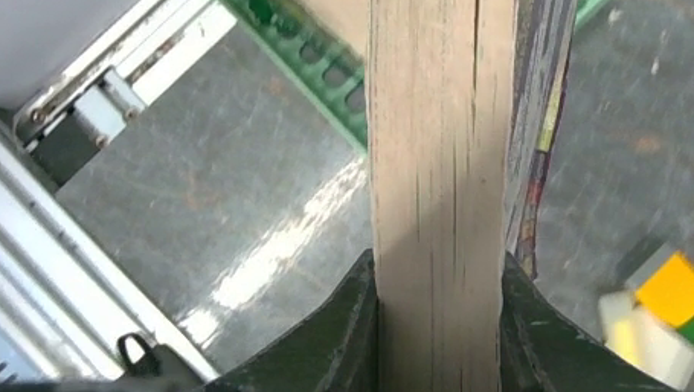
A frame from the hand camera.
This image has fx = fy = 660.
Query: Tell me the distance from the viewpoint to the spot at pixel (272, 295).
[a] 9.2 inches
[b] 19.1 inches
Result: b
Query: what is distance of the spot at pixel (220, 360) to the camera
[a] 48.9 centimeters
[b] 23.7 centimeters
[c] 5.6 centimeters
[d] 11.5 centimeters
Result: a
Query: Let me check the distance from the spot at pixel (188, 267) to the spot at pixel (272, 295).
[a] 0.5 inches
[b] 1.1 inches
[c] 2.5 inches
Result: c
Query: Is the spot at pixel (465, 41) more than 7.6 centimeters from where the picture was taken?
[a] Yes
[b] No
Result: a
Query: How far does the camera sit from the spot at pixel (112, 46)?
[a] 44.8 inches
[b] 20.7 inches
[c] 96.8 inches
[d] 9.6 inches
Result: b
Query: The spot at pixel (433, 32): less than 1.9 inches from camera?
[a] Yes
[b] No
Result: b
